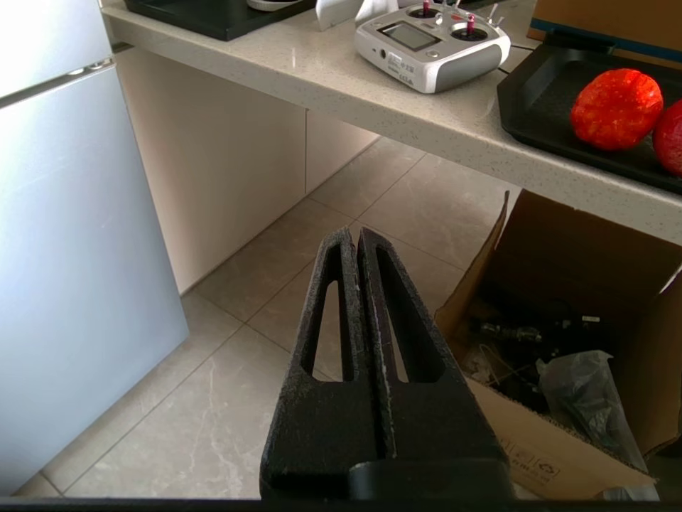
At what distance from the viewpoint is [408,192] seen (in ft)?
5.969

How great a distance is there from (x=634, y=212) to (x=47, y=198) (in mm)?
820

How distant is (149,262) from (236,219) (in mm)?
387

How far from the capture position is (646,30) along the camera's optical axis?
0.651 meters

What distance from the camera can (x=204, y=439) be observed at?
42.78 inches

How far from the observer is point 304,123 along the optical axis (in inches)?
56.47

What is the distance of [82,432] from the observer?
105.8 cm

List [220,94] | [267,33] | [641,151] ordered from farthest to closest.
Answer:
[220,94], [267,33], [641,151]

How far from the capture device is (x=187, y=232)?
1183 millimetres

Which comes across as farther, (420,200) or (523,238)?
(420,200)

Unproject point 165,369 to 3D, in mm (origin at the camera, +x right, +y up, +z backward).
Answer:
(-466, -300, -1197)

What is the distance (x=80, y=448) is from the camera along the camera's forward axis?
1.035m

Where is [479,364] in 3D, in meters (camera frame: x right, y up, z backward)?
(0.367, -0.288, -1.242)

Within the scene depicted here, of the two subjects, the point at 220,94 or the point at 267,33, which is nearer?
the point at 267,33

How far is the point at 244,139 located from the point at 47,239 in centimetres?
59.2

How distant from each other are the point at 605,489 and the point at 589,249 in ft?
1.937

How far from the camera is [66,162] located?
0.732 m
